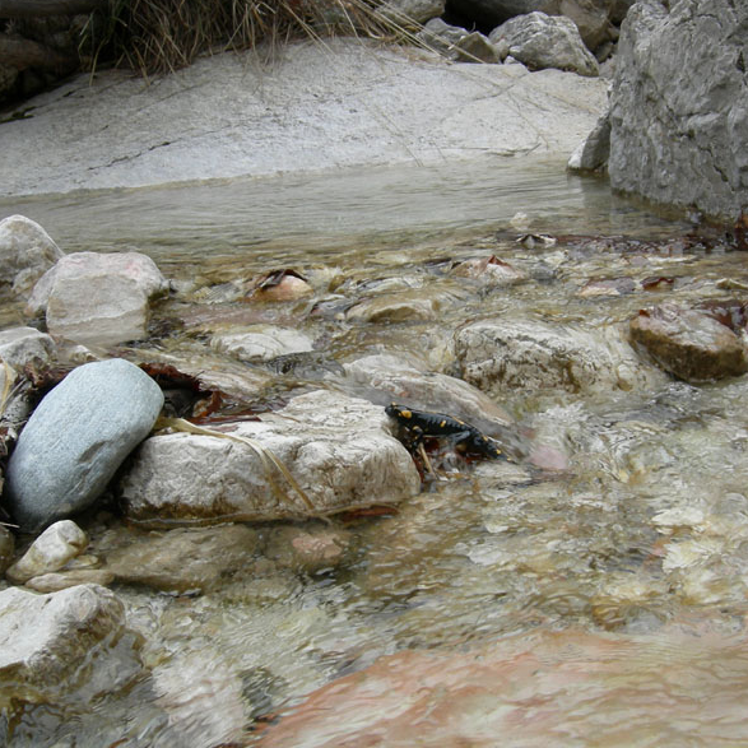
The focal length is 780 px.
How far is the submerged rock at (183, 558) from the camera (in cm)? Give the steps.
Opposite edges: (105, 565), (255, 554)
True size: about 32.6 cm
Apparent size = sqrt((255 - 105)^2 + (565 - 554)^2) = 150 px
Distance from the camera = focal length * true size / apparent size = 780 * 32.6 / 150 = 169.5 cm
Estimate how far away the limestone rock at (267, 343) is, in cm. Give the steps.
Opposite edges: (208, 343), (313, 343)
True size: about 38.2 cm
Apparent size = 313 - 208 = 105 px
Distance from the camera = focal length * true size / apparent size = 780 * 38.2 / 105 = 283.8 cm
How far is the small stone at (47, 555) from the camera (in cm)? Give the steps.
Opposite edges: (17, 583), (80, 527)
True size: about 18.0 cm
Apparent size = sqrt((80 - 17)^2 + (583 - 527)^2) = 84 px
Distance from the camera = focal length * true size / apparent size = 780 * 18.0 / 84 = 167.1 cm
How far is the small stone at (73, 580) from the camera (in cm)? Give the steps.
Opposite edges: (24, 585), (114, 576)
True size: about 18.7 cm
Apparent size = sqrt((114 - 24)^2 + (585 - 576)^2) = 90 px
Distance from the camera = focal length * true size / apparent size = 780 * 18.7 / 90 = 162.1 cm
